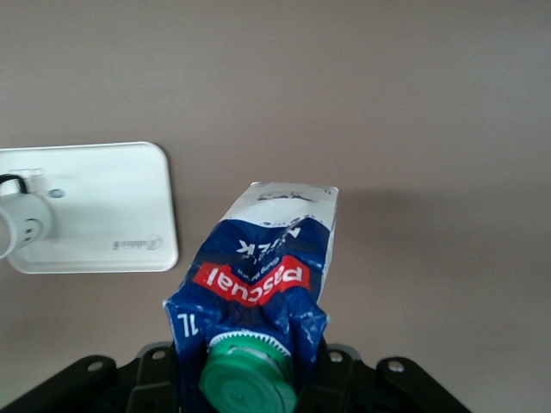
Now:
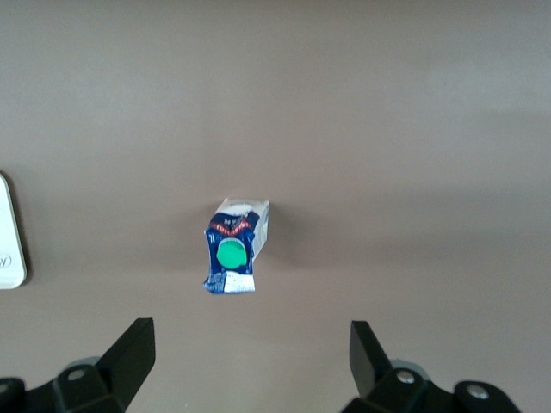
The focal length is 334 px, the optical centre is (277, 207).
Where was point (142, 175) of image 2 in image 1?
[312, 147]
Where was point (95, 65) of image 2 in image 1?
[270, 27]
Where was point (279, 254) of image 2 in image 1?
[456, 231]
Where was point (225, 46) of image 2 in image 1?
[418, 0]
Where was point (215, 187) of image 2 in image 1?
[392, 158]
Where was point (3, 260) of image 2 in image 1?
[153, 242]
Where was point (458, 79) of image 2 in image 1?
out of view
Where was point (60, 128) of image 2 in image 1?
[226, 97]
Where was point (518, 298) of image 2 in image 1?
out of view
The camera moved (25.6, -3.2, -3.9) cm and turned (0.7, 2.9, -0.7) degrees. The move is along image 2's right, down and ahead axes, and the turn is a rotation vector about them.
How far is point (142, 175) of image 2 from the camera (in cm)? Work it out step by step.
Match in image 1: (312, 147)
Lens distortion: small
Corrected for the turn = (312, 147) rotated by (-0.7, -2.9, 0.7) degrees = (296, 152)
Disparity in x = 296 - 142 = 154 px
Pixels from centre = 296 - 277 = 19 px
Depth = (focal length * move right - pixels from centre * move ahead) / disparity = (334 * 25.6 - 19 * (-3.9)) / 154 = (8550.4 - (-74.1)) / 154 = 8624.5 / 154 = 56.0 cm
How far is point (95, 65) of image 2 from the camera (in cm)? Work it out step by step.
Match in image 1: (270, 27)
Lens distortion: small
Corrected for the turn = (270, 27) rotated by (-0.7, -2.9, 0.7) degrees = (255, 32)
Disparity in x = 255 - 95 = 160 px
Pixels from centre = 255 - 277 = -22 px
Depth = (focal length * move right - pixels from centre * move ahead) / disparity = (334 * 25.6 - (-22) * (-3.9)) / 160 = (8550.4 - 85.8) / 160 = 8464.6 / 160 = 52.9 cm
